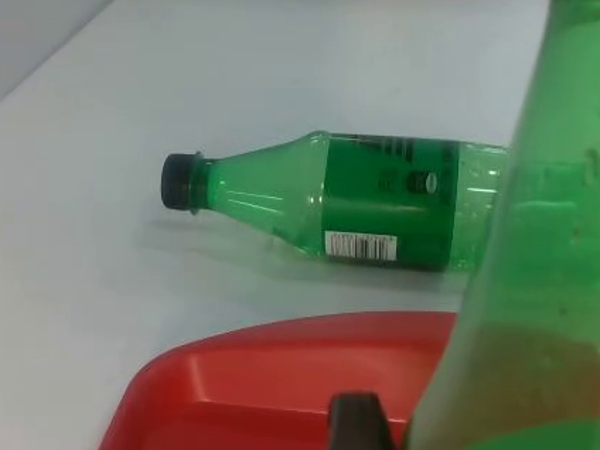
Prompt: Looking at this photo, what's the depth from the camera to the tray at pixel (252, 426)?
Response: ~327 mm.

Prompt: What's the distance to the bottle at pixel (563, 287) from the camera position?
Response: ~82 mm.

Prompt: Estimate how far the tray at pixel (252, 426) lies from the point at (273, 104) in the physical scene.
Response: ~311 mm.

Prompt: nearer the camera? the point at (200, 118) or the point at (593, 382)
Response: The point at (593, 382).

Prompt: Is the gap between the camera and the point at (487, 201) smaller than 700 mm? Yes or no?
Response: Yes.

